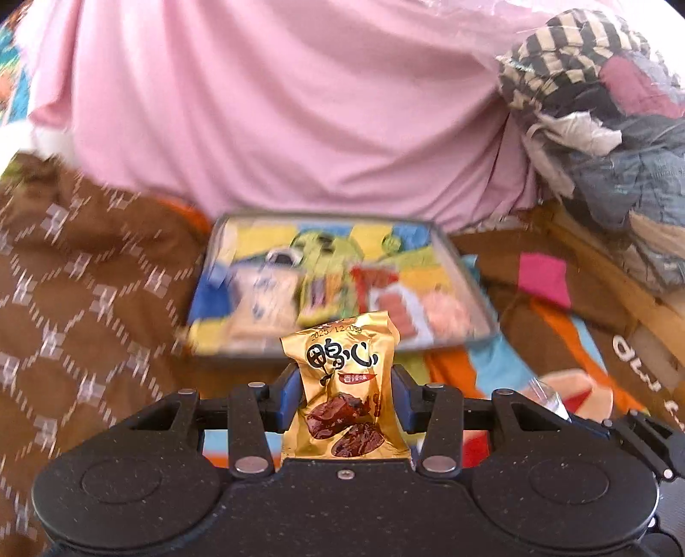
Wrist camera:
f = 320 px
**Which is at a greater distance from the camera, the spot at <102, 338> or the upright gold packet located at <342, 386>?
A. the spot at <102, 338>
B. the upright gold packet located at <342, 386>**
A. the spot at <102, 338>

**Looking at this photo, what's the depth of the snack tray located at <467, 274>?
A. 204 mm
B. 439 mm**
B. 439 mm

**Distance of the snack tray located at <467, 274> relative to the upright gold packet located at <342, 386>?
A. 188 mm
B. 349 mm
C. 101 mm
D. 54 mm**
B. 349 mm

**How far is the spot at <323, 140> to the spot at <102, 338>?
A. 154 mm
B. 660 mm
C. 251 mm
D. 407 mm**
D. 407 mm

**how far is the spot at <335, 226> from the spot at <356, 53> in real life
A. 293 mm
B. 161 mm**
A. 293 mm

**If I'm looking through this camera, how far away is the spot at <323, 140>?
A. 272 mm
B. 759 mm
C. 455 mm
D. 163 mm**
C. 455 mm

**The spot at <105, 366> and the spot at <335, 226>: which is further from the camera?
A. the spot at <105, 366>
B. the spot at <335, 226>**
B. the spot at <335, 226>

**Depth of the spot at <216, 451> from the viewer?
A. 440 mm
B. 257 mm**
B. 257 mm

